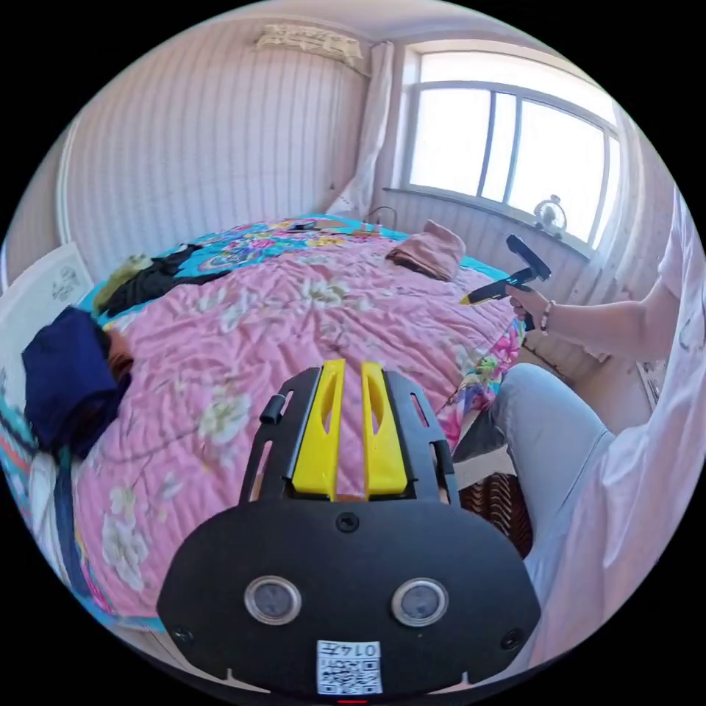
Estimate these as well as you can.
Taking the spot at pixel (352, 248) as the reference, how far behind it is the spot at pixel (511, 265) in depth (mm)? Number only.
340
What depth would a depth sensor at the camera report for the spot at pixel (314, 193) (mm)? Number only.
1630
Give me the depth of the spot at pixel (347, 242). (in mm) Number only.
1019
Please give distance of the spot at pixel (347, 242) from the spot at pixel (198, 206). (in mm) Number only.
1329
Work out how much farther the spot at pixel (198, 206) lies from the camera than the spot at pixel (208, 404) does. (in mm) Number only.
788
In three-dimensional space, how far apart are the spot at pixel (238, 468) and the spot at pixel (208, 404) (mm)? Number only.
124
